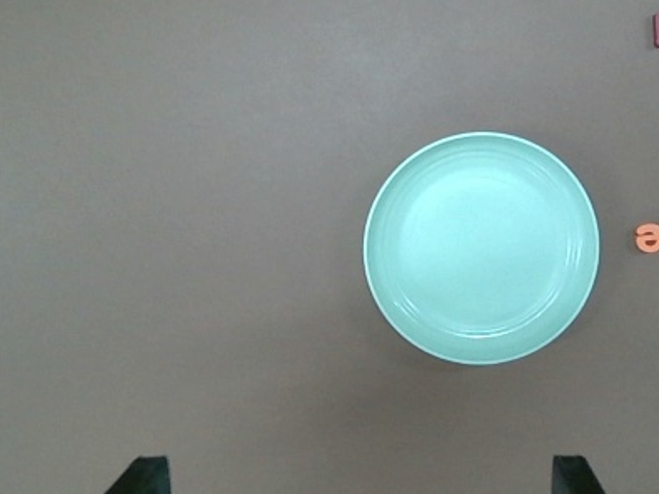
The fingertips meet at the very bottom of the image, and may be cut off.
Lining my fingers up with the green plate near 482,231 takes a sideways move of 7.8 cm to the right.
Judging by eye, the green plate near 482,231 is 56.1 cm from the camera.
